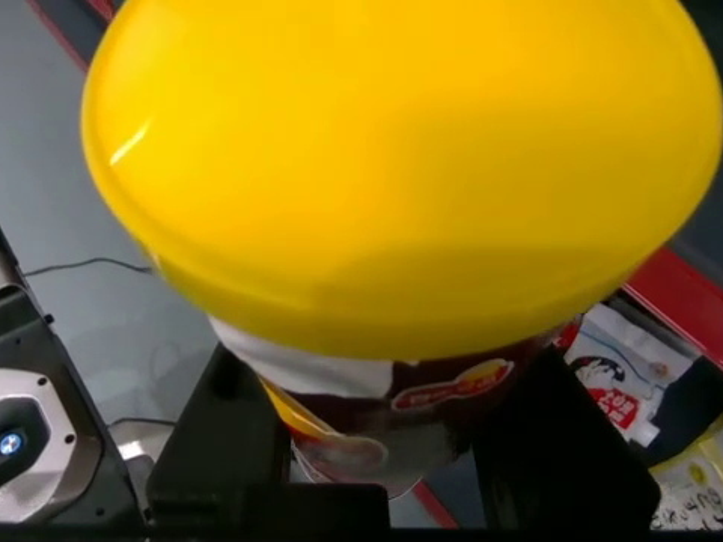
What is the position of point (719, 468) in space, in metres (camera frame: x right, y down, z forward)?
(0.465, 0.258, 0.677)

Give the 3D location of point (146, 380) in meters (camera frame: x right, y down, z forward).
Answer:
(-0.549, 0.280, 1.242)

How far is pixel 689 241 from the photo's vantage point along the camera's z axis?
0.359m

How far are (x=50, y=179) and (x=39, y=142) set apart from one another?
0.177 m

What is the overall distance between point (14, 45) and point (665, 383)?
2267 mm

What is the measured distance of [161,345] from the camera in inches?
50.61

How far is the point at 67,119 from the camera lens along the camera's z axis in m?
1.632

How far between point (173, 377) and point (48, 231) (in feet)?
2.007

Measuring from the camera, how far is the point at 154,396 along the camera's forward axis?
4.017ft

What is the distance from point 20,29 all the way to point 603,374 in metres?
2.274

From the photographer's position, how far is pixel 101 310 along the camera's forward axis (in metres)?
1.322

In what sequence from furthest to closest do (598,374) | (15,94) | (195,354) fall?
(15,94) > (195,354) > (598,374)

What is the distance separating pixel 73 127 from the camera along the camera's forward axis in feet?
5.285

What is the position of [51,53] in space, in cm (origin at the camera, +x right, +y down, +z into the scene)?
(-115.4, -81.2, 178.7)

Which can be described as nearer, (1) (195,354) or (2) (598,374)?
(2) (598,374)

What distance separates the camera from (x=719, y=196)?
0.388 metres

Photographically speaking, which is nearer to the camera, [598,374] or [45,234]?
[598,374]

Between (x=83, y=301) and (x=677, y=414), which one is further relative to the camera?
(x=83, y=301)

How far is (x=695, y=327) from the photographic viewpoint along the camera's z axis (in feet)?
1.148

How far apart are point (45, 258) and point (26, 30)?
1.077 meters

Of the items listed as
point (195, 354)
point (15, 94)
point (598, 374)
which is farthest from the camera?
point (15, 94)

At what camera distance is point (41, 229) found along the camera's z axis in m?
1.415

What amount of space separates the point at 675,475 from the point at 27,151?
185.1cm
